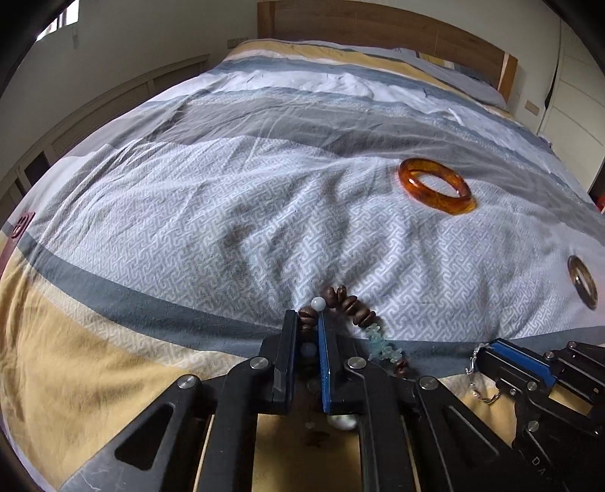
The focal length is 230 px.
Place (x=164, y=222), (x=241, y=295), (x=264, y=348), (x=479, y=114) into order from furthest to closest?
(x=479, y=114)
(x=164, y=222)
(x=241, y=295)
(x=264, y=348)

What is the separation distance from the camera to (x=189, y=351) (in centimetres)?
9.1

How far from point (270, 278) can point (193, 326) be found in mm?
46

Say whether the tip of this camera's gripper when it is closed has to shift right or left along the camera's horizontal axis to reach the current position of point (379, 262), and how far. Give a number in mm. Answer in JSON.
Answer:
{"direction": "right", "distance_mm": 41}

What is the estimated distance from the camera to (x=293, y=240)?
5.21 inches

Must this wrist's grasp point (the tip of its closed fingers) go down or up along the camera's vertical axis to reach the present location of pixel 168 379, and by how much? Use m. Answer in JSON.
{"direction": "down", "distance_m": 0.021}

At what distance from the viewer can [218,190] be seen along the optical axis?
0.518ft

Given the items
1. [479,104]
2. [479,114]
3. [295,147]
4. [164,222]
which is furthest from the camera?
[479,104]

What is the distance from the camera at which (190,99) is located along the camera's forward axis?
1.118 ft

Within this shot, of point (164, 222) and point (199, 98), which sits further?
point (199, 98)

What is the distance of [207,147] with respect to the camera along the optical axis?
205 millimetres

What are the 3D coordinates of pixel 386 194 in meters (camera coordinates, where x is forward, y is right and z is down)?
(0.170, 0.062, -0.049)

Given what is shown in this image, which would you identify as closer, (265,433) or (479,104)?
(265,433)

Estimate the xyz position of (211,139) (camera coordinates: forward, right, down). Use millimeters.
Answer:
(220, -107, -131)

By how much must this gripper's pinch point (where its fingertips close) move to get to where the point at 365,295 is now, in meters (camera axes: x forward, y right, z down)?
(-0.014, 0.030, -0.015)

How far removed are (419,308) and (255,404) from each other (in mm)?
95

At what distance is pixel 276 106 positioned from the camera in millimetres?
288

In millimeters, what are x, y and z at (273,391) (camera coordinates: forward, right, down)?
(69, -12, 45)

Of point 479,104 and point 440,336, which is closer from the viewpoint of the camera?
point 440,336

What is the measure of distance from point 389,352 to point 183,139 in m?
0.291

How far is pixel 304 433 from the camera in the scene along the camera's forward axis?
7.5 centimetres

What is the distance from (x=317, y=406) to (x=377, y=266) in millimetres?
80

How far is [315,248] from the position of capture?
13.0cm

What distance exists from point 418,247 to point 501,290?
0.073 m

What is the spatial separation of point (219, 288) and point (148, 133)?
0.971 feet

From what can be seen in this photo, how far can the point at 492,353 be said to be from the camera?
0.300ft

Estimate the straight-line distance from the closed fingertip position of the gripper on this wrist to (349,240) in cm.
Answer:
5.2
